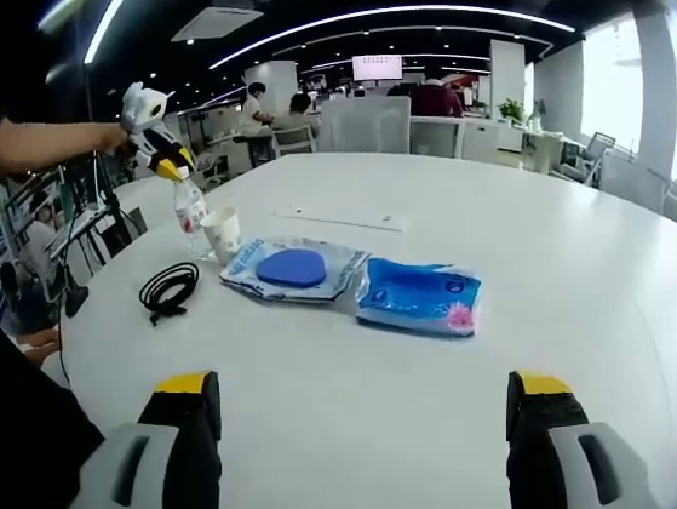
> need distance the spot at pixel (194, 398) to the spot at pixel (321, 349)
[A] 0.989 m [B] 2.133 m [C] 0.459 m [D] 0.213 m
[D]
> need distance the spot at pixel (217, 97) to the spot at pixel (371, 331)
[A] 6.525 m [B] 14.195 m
[A]
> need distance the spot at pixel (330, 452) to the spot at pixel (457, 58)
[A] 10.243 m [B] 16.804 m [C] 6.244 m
[C]
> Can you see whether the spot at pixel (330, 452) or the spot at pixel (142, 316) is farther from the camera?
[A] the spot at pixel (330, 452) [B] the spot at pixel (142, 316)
[B]
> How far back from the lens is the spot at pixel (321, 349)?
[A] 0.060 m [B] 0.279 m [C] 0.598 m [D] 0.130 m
[B]
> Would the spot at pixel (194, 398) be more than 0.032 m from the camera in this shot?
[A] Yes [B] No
[A]
